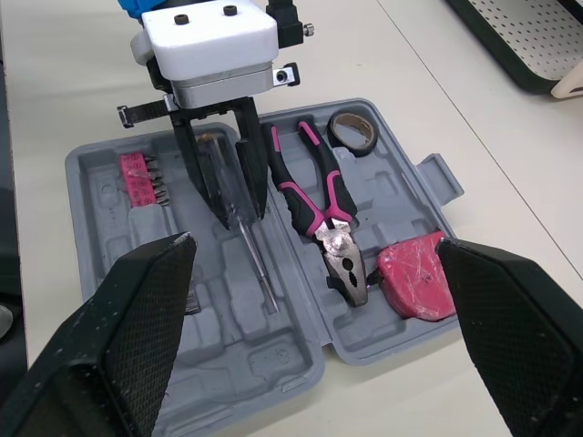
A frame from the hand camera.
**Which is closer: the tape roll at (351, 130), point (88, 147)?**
point (88, 147)

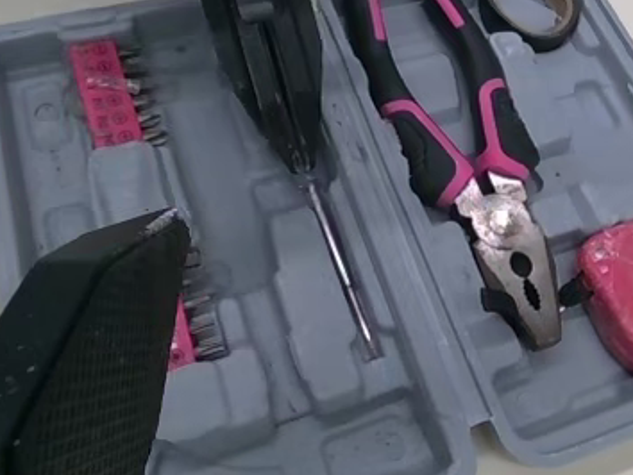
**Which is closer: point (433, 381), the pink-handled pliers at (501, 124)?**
point (433, 381)

